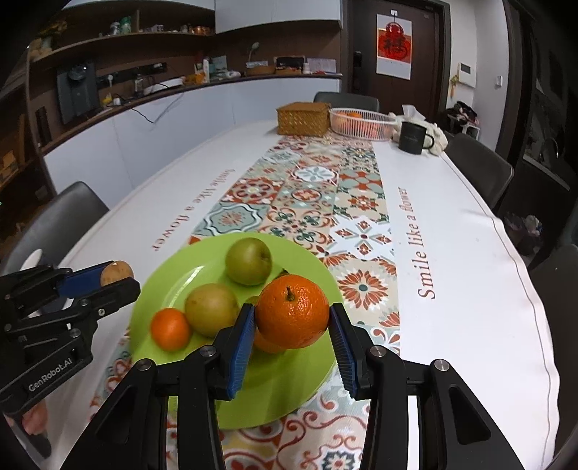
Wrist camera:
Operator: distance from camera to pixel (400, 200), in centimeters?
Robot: 37
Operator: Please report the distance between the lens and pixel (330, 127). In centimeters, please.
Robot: 76
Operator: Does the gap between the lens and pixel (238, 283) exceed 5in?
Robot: yes
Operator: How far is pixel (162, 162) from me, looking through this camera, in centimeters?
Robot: 104
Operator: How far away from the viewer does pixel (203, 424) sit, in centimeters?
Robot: 4
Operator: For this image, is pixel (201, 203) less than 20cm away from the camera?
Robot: no
